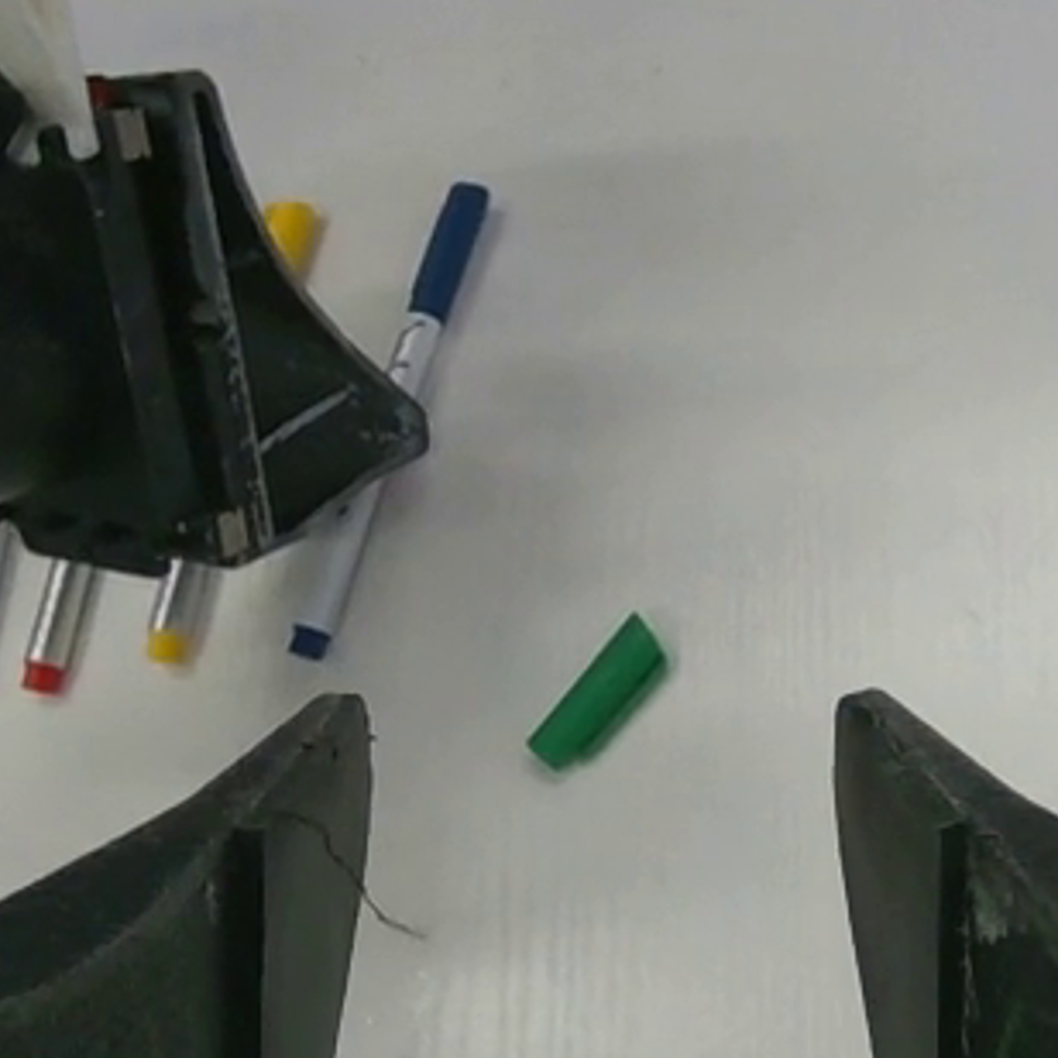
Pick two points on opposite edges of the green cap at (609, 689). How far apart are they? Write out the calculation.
Physical size: about 4.0 cm
Opposite edges: (549, 764), (653, 636)
Size in pixels = sqrt((653 - 549)^2 + (764 - 636)^2) = 165 px
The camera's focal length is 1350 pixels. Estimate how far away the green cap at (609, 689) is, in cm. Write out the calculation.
Distance = focal length * physical size / size in pixels = 1350 * 4.0 / 165 = 32.7 cm
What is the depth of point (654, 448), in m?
0.350
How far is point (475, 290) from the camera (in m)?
0.381
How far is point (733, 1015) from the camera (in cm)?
30.1
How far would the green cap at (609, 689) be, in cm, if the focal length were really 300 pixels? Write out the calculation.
Distance = focal length * physical size / size in pixels = 300 * 4.0 / 165 = 7.3 cm
